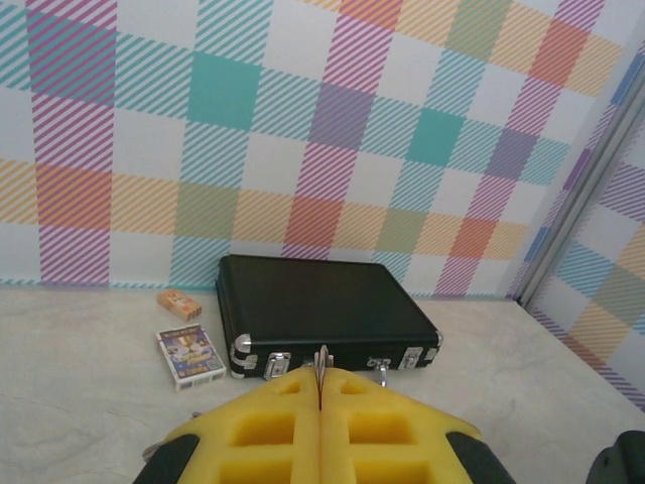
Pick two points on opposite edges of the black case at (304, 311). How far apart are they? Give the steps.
Physical size: about 29.8 cm
Endpoints: (220, 317), (418, 305)
Apparent size = sqrt((418 - 220)^2 + (317 - 305)^2) = 198 px
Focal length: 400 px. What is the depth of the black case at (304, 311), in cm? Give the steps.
Distance from the camera = focal length * physical size / apparent size = 400 * 29.8 / 198 = 60.2 cm
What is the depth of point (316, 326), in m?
0.511
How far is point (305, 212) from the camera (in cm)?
65.2
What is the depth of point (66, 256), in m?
0.564
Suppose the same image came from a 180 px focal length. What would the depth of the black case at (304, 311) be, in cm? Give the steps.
Distance from the camera = focal length * physical size / apparent size = 180 * 29.8 / 198 = 27.1 cm
